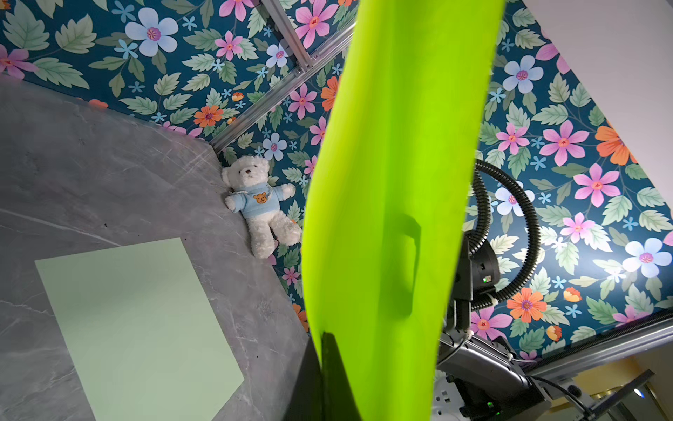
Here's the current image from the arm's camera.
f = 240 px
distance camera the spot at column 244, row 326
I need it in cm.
54 cm
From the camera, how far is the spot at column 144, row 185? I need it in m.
0.49 m
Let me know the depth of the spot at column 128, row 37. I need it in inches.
17 in
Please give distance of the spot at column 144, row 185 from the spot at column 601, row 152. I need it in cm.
106 cm
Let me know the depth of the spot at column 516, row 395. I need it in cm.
35 cm
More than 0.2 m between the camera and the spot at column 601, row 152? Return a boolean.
true
